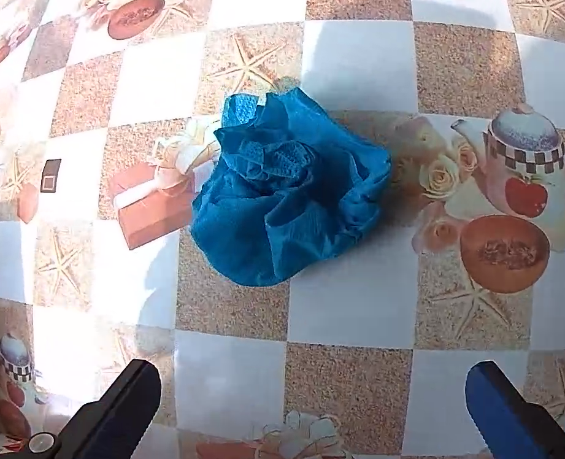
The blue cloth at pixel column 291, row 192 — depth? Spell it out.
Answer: One hundred sixty-one millimetres
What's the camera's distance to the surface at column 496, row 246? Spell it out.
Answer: One hundred seventy-four millimetres
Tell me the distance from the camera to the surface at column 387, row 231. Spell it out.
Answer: One hundred eighty-eight millimetres
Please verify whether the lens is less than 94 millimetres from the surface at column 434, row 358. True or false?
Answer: False
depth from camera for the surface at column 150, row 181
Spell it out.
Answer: Two hundred twenty-two millimetres
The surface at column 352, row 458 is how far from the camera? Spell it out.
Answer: One hundred seventy-eight millimetres
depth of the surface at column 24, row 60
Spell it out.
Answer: Two hundred seventy-two millimetres
